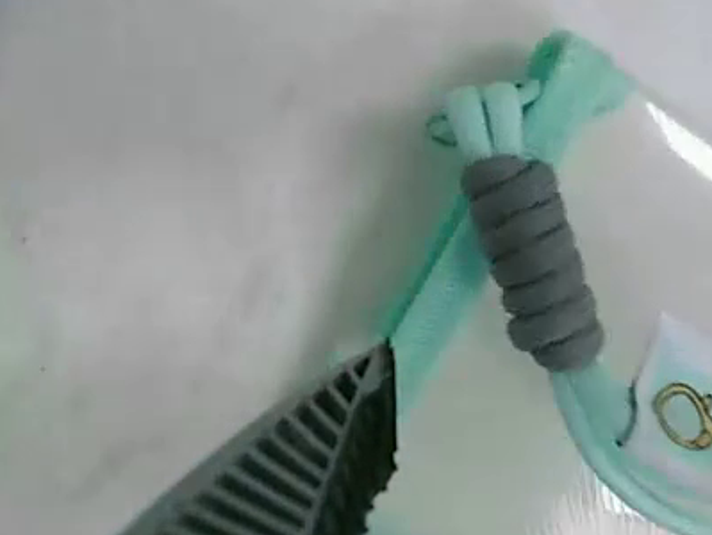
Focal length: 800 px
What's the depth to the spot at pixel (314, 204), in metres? 0.180 m
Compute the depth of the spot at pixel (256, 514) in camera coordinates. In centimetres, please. 9.6 cm
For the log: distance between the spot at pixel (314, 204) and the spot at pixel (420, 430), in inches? 2.3 in
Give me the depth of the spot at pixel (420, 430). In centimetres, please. 18.9 cm
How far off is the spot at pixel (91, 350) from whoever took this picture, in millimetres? 181 mm
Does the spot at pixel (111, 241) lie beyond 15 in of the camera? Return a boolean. false
